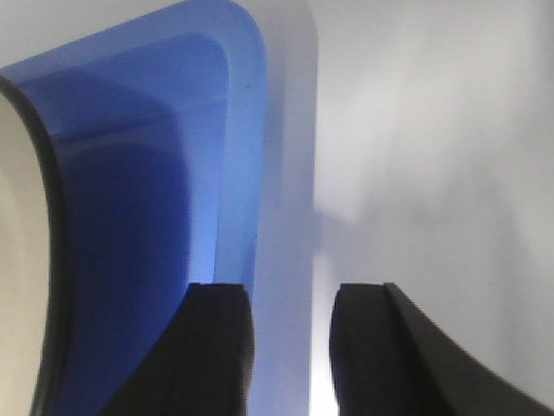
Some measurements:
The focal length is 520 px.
Query: Give a pixel on the tray, and its distance along the optical axis in millimetres.
Result: (164, 106), 222 millimeters
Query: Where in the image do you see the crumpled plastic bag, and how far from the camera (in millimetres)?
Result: I don't see any crumpled plastic bag in this image.
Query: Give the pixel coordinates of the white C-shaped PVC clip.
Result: I can't spot any white C-shaped PVC clip.
Query: Which one's nearer, the spot at pixel (338, 351) or the spot at pixel (75, 11)?
Result: the spot at pixel (338, 351)
Query: Give me the direct distance from the spot at pixel (82, 110) to the spot at pixel (288, 73).
Result: approximately 95 millimeters
